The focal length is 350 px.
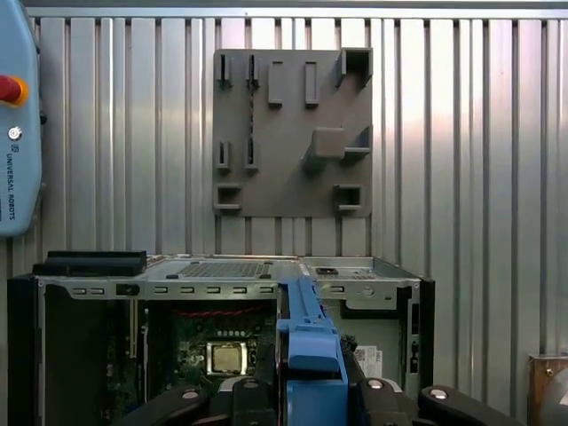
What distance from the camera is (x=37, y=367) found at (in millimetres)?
295

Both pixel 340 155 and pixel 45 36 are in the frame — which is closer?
pixel 340 155

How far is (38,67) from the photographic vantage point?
0.43 metres

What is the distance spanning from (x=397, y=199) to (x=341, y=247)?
0.322 ft

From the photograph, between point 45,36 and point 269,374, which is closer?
point 269,374

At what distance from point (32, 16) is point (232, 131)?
0.31 m

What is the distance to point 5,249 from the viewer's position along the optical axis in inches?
18.09

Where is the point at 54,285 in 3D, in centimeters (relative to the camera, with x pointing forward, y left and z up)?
(30.7, 20.3, -6.0)

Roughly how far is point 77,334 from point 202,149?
25.7 centimetres

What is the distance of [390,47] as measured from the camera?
46.4cm

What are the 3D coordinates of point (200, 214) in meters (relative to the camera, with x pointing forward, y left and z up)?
(0.461, 0.110, 0.004)

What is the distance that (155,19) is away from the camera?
0.46 meters

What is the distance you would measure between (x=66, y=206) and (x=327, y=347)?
45.3cm

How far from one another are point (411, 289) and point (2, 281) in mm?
509

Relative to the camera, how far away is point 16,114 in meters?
0.42

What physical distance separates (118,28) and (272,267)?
1.238 feet

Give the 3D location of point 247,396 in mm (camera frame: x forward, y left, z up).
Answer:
(102, 11, -52)

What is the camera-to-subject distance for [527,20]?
465mm

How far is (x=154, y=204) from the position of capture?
1.511ft

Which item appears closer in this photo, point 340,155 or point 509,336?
point 340,155

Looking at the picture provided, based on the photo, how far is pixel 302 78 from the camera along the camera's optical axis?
45.0 cm

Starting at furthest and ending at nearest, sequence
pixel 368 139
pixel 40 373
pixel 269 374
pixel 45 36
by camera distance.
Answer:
pixel 45 36 > pixel 368 139 > pixel 40 373 > pixel 269 374

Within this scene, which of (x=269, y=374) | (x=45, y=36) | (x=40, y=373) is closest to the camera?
(x=269, y=374)
